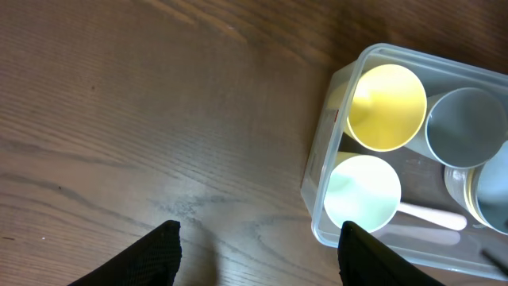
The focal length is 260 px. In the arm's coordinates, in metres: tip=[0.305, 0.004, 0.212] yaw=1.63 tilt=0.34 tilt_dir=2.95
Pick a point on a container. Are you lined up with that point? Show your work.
Container: pixel (445, 75)
Going straight down, the gripper lands at: (239, 147)
Offset right in the image ~ 0.188 m
Offset up in the image ~ 0.079 m
Image right, in the arm's axes = (cos(yaw), sin(yaw)) = (cos(1.63), sin(1.63)) = (-0.059, 0.998)
Image up, in the arm's axes = (-sin(yaw), cos(yaw)) = (-0.998, -0.059)
Move = offset right * image right + offset up * image up = 0.188 * (-0.059, 0.998) + 0.079 * (-0.998, -0.059) = (-0.090, 0.183) m
Goal = tip + move = (0.305, 0.004) + (-0.090, 0.183) = (0.215, 0.187) m
Length of the move = sqrt((-0.090)**2 + 0.183**2) = 0.204 m
Lined up (within 0.02 m)? 0.204 >= 0.02, so no
